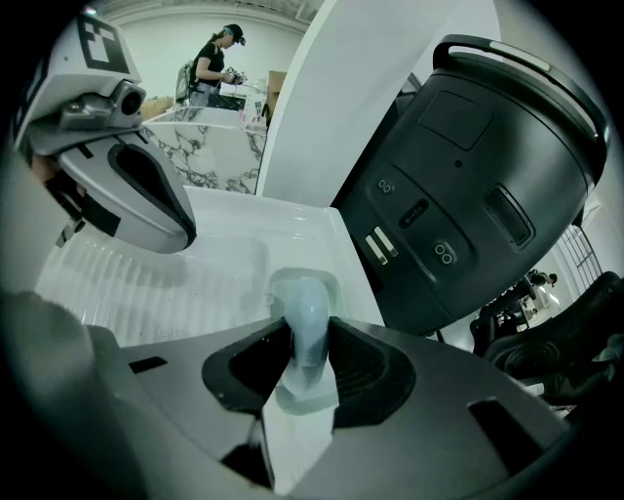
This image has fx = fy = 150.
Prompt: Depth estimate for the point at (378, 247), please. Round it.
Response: That's 40 centimeters.

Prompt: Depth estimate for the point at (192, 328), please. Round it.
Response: That's 13 centimeters.

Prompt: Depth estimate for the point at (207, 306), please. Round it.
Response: That's 15 centimeters.

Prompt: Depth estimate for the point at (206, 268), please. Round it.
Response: That's 17 centimeters.

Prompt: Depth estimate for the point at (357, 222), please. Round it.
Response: That's 47 centimeters.

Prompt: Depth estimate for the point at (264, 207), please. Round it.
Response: That's 20 centimeters.

